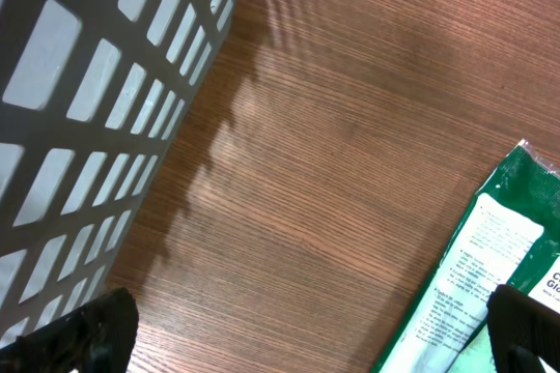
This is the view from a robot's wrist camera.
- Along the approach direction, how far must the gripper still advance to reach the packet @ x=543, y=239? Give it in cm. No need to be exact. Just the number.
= 13
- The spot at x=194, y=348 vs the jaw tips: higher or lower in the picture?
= lower
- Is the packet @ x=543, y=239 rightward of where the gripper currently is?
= yep
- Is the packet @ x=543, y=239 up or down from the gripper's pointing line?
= down
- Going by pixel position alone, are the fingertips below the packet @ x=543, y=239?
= yep
